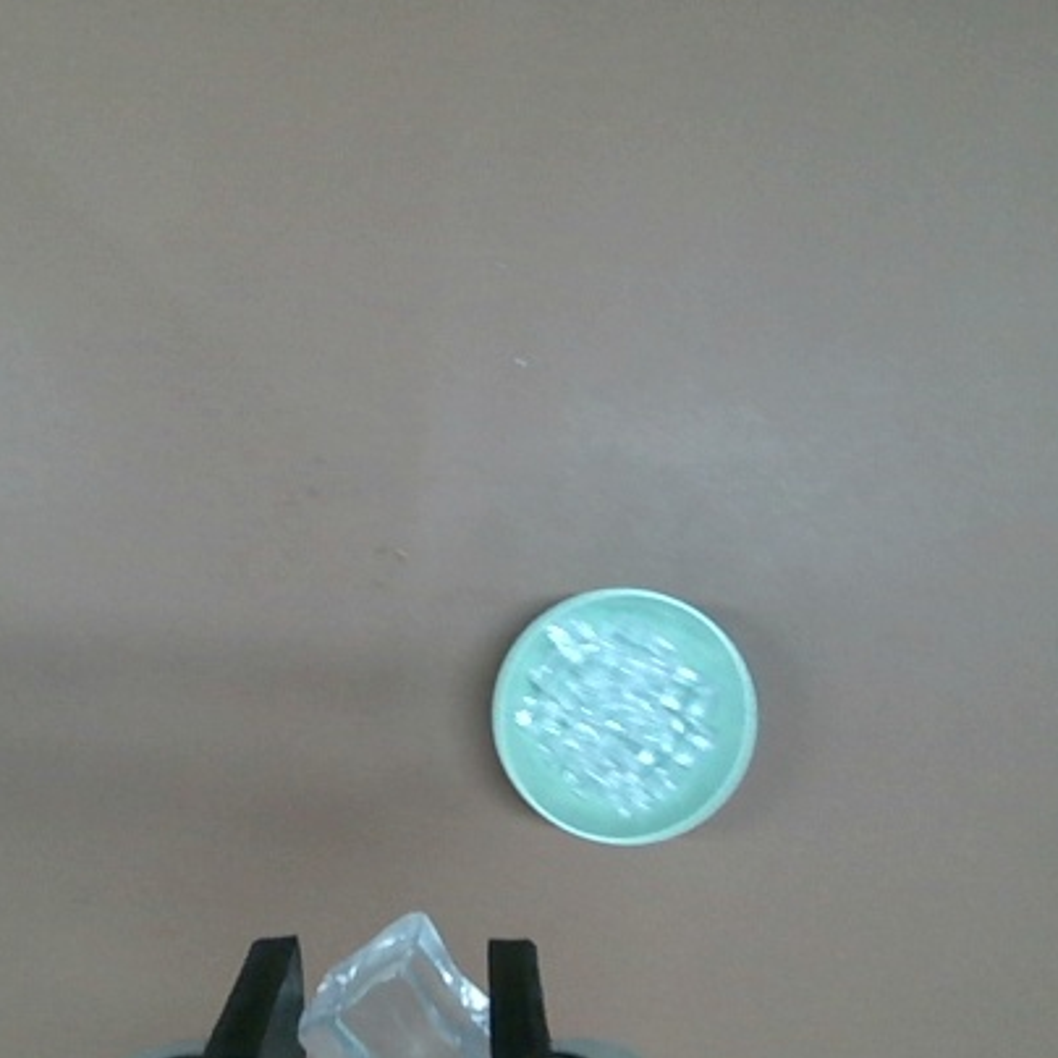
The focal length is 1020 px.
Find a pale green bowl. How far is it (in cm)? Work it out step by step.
Position in the image: (705, 648)
Opposite edges: (493, 717), (755, 717)
Size in pixels = 755 - 493 = 262 px
Real size: about 13.8 cm
Distance from the camera = focal length * real size / size in pixels = 1020 * 13.8 / 262 = 53.7 cm
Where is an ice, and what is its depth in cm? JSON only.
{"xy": [391, 1025], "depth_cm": 16.1}
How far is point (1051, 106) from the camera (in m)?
0.548
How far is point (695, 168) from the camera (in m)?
0.562
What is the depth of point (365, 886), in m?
0.598
